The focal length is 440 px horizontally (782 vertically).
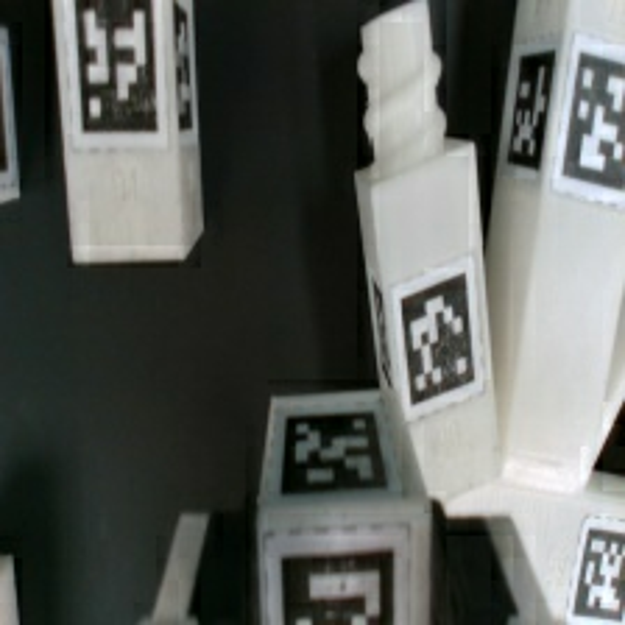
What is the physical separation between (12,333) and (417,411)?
0.140 meters

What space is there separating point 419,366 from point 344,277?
0.120ft

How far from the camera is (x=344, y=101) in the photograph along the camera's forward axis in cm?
15.1

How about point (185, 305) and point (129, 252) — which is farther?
point (185, 305)

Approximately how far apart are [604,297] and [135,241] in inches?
5.47

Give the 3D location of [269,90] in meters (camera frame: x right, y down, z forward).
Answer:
(-0.016, -0.041, 0.149)

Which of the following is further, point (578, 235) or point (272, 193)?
point (272, 193)

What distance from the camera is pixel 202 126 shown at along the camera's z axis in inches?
5.87

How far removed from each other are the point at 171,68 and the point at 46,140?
0.059 meters

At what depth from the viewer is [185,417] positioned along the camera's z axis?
0.163m

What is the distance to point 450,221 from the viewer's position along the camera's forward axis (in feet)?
0.423

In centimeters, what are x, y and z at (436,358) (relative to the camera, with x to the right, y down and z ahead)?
(3.7, 0.9, 13.4)

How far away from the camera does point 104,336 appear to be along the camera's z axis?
0.157 m

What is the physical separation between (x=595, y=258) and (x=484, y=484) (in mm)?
51

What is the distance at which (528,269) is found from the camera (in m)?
0.134

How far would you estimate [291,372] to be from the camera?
163 mm

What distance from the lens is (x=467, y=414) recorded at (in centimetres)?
13.7

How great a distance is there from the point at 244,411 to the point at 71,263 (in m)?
0.066

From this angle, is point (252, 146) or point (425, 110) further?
point (252, 146)

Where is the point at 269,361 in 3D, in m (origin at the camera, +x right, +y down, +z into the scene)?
(-0.018, 0.011, 0.162)

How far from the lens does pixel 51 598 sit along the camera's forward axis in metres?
0.169
